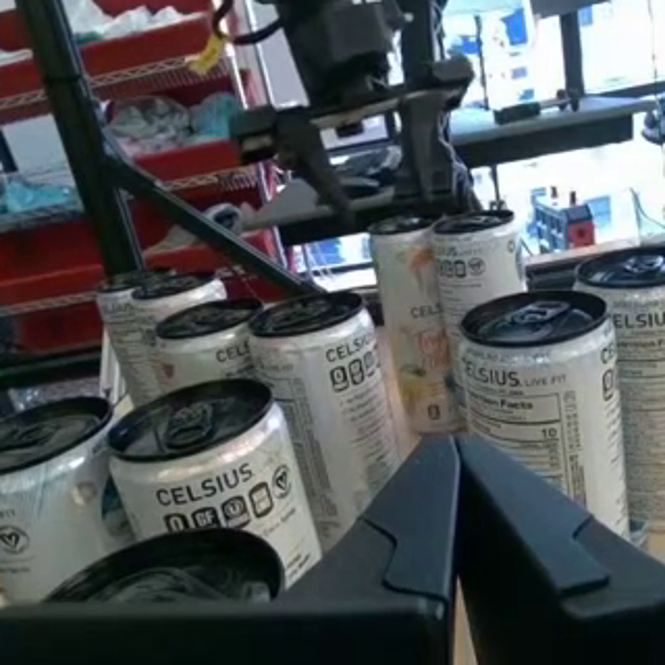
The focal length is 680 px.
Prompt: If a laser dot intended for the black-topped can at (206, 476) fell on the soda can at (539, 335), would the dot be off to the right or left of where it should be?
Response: right

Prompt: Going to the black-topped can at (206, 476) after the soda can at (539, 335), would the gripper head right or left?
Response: left

